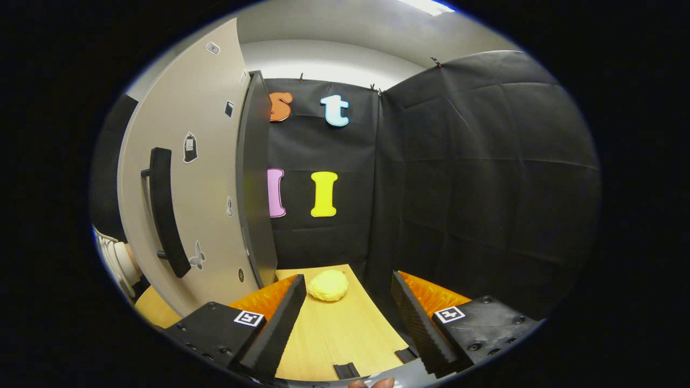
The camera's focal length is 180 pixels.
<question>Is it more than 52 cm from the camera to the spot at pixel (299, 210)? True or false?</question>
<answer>true</answer>
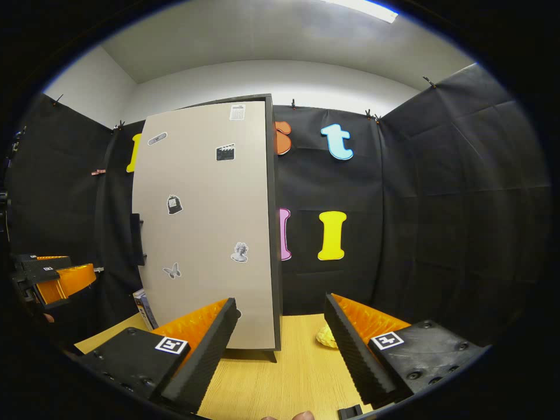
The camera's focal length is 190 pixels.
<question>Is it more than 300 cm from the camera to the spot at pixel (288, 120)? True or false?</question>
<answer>false</answer>
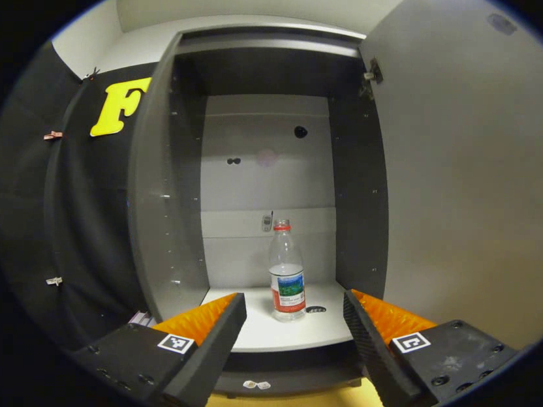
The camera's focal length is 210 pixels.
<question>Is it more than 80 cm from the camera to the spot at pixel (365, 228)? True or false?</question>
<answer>false</answer>
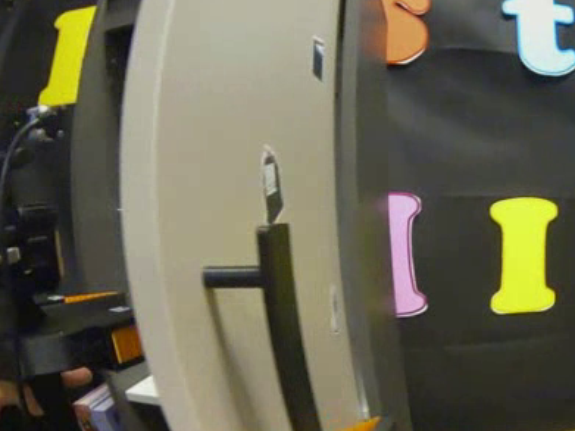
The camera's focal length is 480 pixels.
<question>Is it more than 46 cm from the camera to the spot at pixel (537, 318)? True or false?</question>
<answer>true</answer>
